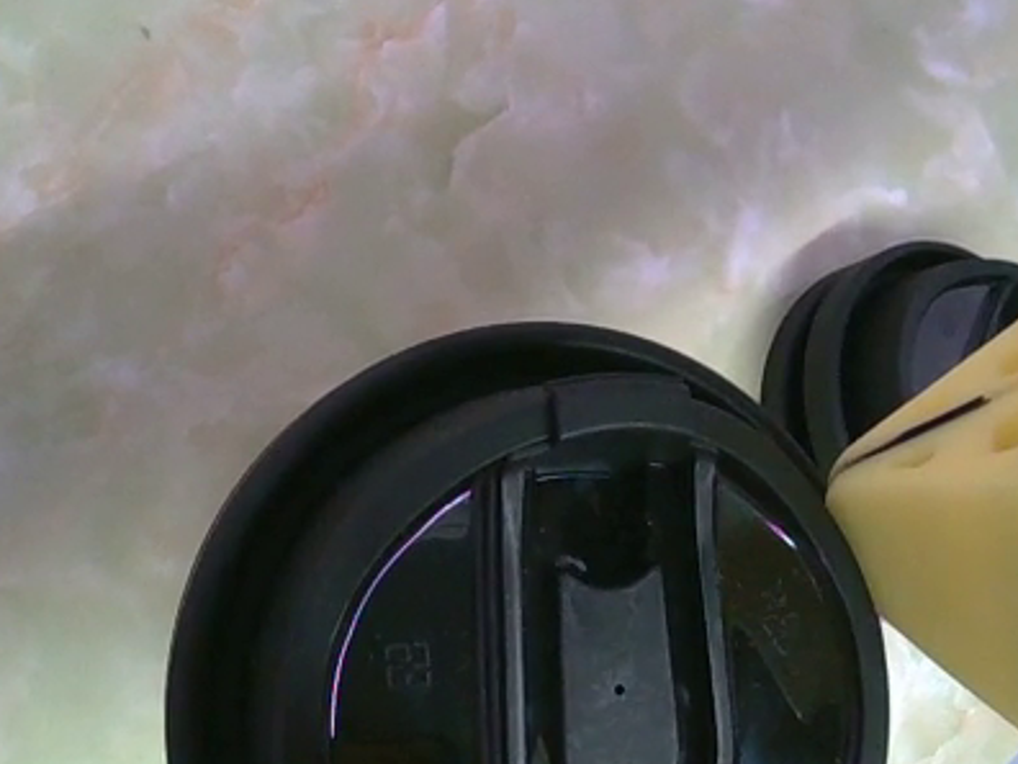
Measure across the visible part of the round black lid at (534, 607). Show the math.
Actual span ≈ 7.8 cm
Edge pixels: (182, 612), (868, 603)
Span in the image = √((868 - 182)² + (612 - 603)²) = 686 px
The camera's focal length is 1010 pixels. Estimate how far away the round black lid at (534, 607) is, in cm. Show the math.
Depth = focal length · actual span / span in the image = 1010 · 7.8 / 686 = 11.5 cm
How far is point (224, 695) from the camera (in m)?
0.107
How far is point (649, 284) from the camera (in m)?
0.252
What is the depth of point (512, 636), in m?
0.101
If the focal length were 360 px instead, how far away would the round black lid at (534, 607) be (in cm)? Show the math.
Depth = focal length · actual span / span in the image = 360 · 7.8 / 686 = 4.1 cm
